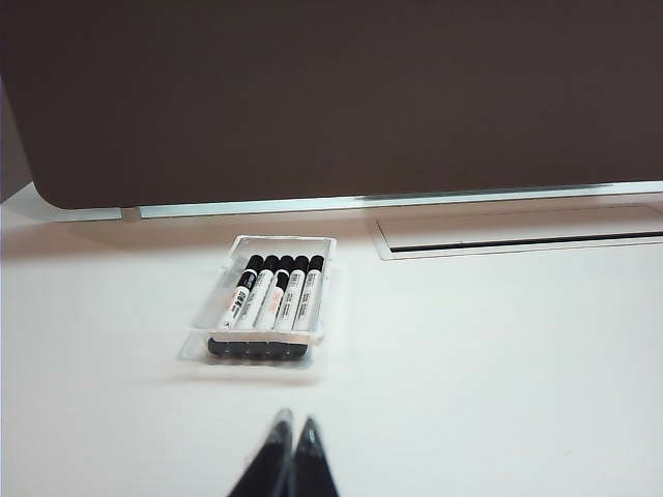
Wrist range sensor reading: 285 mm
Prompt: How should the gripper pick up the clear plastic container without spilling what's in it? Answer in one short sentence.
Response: Grip it gently by its sides and keep it level while lifting.

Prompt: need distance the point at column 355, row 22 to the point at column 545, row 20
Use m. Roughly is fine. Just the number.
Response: 0.22

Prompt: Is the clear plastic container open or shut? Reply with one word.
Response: Open

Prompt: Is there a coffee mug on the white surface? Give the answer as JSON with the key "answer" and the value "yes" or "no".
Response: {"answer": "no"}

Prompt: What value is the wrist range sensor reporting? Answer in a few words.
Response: 285 mm

